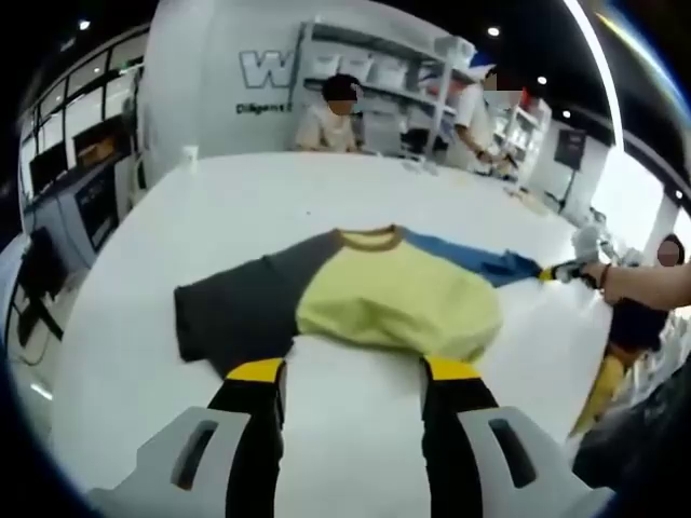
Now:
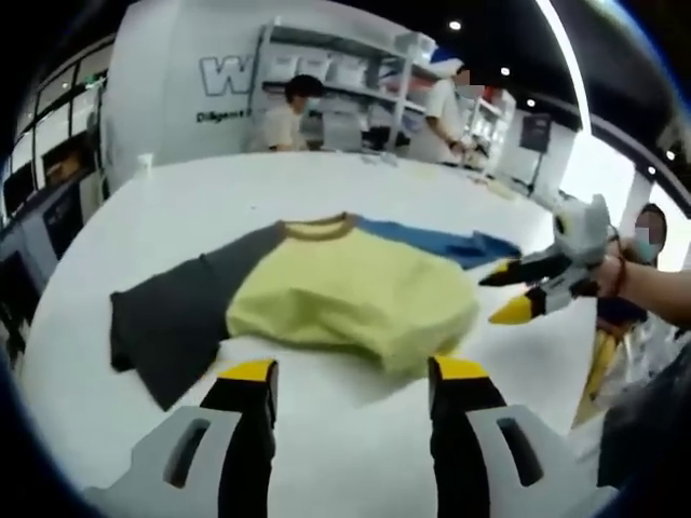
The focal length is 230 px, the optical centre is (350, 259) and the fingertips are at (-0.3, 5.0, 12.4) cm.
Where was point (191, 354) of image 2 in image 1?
[264, 348]
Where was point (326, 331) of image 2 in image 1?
[385, 335]
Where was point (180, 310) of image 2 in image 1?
[246, 308]
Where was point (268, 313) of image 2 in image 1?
[334, 316]
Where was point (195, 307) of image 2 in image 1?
[264, 305]
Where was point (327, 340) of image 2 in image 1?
[385, 342]
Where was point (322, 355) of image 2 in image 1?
[379, 354]
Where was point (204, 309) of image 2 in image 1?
[273, 307]
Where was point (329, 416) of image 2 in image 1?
[380, 409]
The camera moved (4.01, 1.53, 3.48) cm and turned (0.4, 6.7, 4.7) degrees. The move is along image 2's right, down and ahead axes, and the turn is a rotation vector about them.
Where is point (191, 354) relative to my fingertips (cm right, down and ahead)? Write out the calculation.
In image 1: (264, 348)
Lens distortion: too large to triangulate
Depth by eye ≈ 17.7 cm
Right of the camera ≈ -16.1 cm
Down from the camera ≈ 9.7 cm
Offset = (right, down, depth) − fingertips = (-16.1, 9.7, 17.7) − (-0.3, 5.0, 12.4) = (-15.8, 4.7, 5.3) cm
Is that point where the fingertips would close? no
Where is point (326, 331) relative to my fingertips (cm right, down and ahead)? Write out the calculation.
In image 1: (385, 335)
Lens distortion: small
With the camera's turn undone = (385, 335) rotated by (-0.4, -6.7, -4.7) degrees = (364, 334)
Disparity in x = 364 − 326 = 38 px
Pixels from centre = 364 − 350 = 14 px
Depth = (focal length × move right − pixels from centre × move ahead) / disparity = (230 × 4.01 − 14 × 3.48) / 38 = (922.3 − 48.72) / 38 = 873.58 / 38 = 23.0 cm
Right of the camera ≈ -2.5 cm
Down from the camera ≈ 7.6 cm
Offset = (right, down, depth) − fingertips = (-2.5, 7.6, 23.0) − (-0.3, 5.0, 12.4) = (-2.2, 2.6, 10.6) cm
Is that point where the fingertips would close? no
